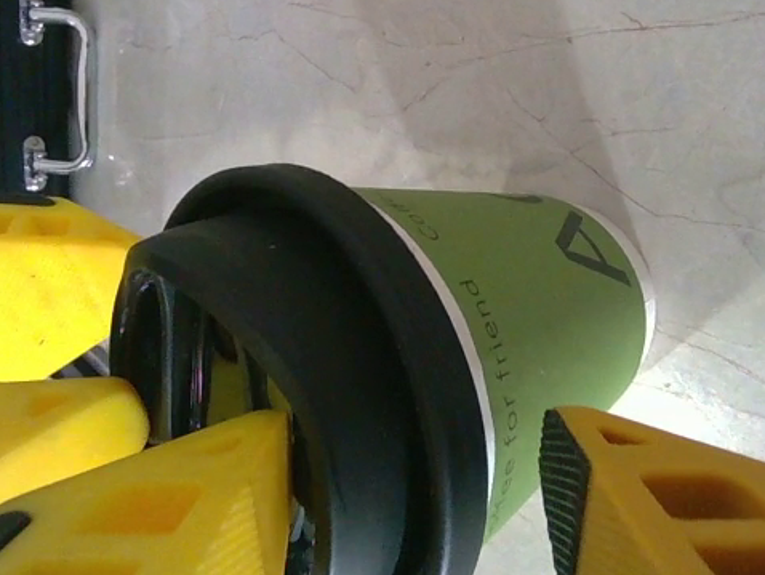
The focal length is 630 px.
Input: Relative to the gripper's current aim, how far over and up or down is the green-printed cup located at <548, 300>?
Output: Right by 1.0 inches / up by 0.1 inches.
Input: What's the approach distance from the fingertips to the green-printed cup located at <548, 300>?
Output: About 1.3 inches.
